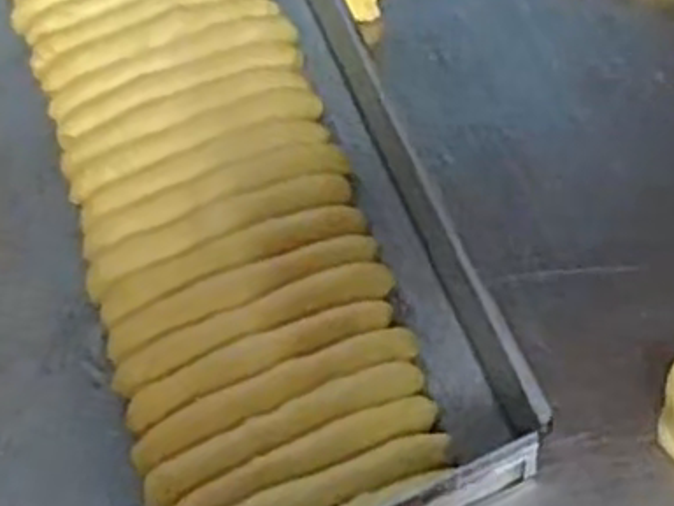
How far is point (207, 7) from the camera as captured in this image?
1.621ft

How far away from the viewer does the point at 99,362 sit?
17.42 inches

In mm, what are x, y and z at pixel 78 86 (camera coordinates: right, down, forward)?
(-107, -71, 484)

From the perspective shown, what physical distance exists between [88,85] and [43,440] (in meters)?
0.150

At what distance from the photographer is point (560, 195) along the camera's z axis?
44.9cm

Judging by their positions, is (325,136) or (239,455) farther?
(325,136)

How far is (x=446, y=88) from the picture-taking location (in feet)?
1.565

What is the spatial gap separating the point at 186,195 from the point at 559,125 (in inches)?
6.33

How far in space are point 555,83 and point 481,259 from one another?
99 mm

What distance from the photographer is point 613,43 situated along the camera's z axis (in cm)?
48.1

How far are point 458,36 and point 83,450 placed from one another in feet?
0.775

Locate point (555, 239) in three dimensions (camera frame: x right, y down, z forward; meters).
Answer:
(0.092, -0.006, 0.439)

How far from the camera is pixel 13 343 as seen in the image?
0.451 m

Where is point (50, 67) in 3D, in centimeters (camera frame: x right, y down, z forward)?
(-12.1, -8.1, 49.5)

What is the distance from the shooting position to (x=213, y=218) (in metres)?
0.445

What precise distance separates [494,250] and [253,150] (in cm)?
10.8

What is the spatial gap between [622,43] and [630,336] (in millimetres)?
146

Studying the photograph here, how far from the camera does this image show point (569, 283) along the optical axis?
430mm

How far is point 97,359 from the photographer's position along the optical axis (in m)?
0.442
